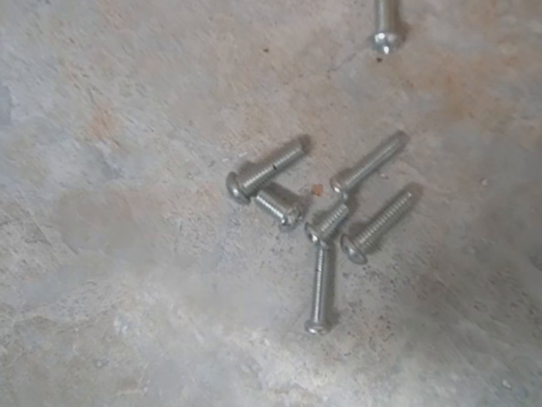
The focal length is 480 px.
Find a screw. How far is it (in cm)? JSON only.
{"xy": [356, 245], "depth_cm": 13.6}
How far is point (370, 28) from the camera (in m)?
0.13
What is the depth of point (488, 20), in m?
0.13
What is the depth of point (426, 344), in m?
0.14
